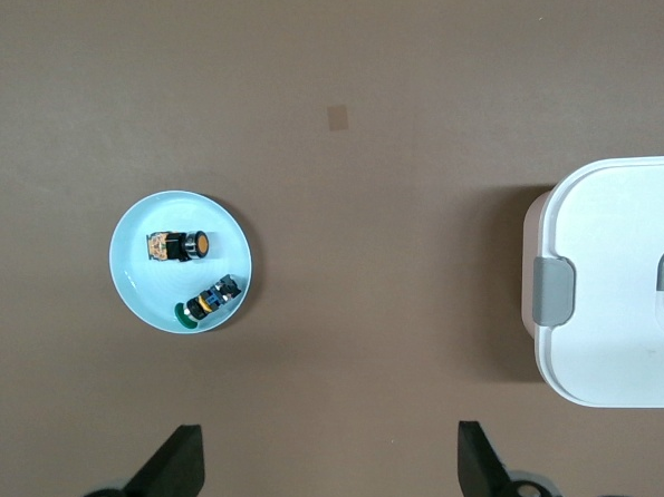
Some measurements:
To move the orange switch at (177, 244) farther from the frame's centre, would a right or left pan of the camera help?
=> right
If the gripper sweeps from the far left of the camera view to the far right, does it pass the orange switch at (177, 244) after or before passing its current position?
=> before
